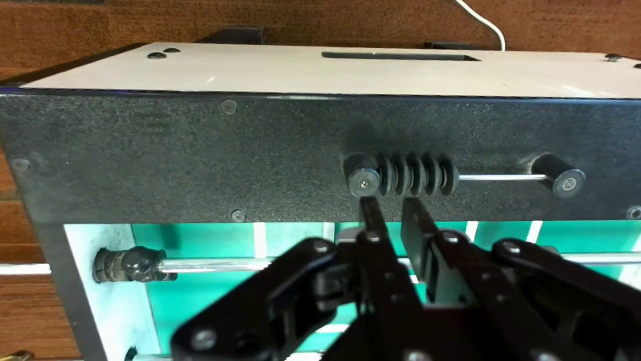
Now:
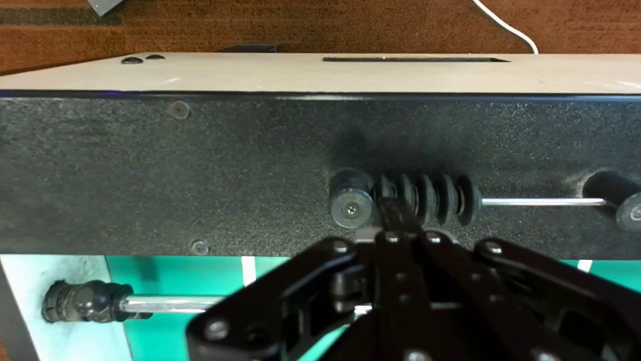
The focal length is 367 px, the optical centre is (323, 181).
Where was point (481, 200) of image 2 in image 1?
[458, 177]
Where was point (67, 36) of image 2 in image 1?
[46, 14]
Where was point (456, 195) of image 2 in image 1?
[441, 173]
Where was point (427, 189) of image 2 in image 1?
[420, 169]
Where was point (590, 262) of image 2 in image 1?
[540, 224]
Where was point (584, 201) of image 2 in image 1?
[532, 177]
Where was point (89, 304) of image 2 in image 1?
[136, 265]
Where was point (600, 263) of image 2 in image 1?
[547, 225]
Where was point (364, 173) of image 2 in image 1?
[371, 156]
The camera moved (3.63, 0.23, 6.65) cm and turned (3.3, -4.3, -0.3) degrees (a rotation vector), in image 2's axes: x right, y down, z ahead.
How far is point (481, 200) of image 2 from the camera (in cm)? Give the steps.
Match in image 1: (458, 177)
Lens distortion: small
Without the rotation = (458, 177) rotated by (-3.3, 4.3, 0.3) degrees = (490, 199)
Disparity in x = 490 - 481 = 9 px, too small to triangulate
Depth ≈ 21.8 cm
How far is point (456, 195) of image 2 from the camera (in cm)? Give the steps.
Match in image 1: (441, 173)
Lens distortion: small
Without the rotation = (441, 173) rotated by (-3.3, 4.3, 0.3) degrees = (472, 195)
Disparity in x = 472 - 456 = 16 px
Pixels from centre = 472 - 323 = 149 px
Depth = (focal length * move right - pixels from centre * move ahead) / disparity = (367 * 3.63 - 149 * 6.65) / 16 = (1332.21 - 990.85) / 16 = 341.36 / 16 = 21.3 cm
